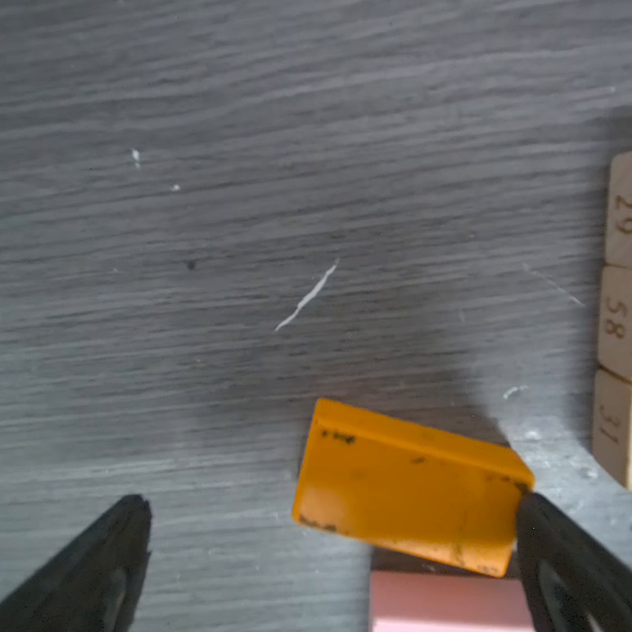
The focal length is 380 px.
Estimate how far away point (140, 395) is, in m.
0.11
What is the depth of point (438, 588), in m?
0.11
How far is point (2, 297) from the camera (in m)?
0.11
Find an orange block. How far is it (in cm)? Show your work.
Position in the image: (417, 489)
Edge pixels: (304, 459), (514, 516)
Size in pixels = √((514 − 304)² + (516 − 459)²) = 218 px
Real size ≈ 5.2 cm
Distance = focal length × real size ÷ size in pixels = 380 × 5.2 ÷ 218 = 9.1 cm
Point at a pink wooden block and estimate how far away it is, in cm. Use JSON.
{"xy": [432, 614], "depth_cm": 10.3}
